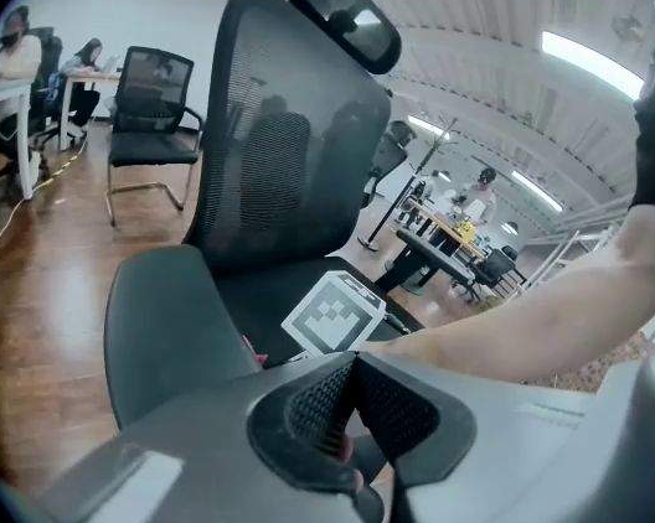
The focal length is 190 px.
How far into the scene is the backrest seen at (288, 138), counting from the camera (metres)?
0.299
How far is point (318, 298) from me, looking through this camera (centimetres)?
16.7
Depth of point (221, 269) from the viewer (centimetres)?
35.7
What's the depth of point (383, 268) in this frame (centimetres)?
189.5
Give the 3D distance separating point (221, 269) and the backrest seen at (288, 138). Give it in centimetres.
27.7
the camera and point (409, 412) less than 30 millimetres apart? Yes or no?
no
